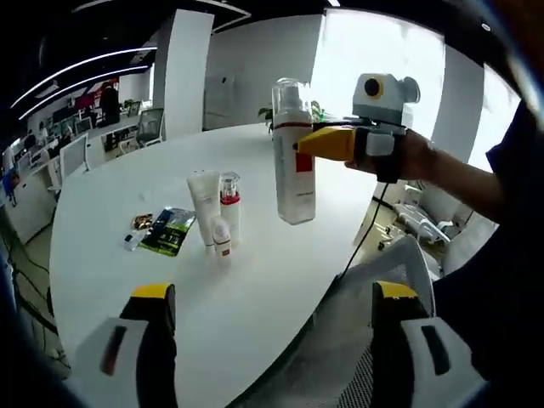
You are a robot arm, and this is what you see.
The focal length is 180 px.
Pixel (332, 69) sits 185.1 centimeters from the camera.
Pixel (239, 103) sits 282.3 centimeters from the camera.
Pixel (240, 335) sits 23.7 centimeters from the camera.
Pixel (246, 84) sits 258.3 centimeters from the camera.
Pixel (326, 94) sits 208.3 centimeters from the camera.
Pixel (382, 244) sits 155.0 centimeters from the camera.
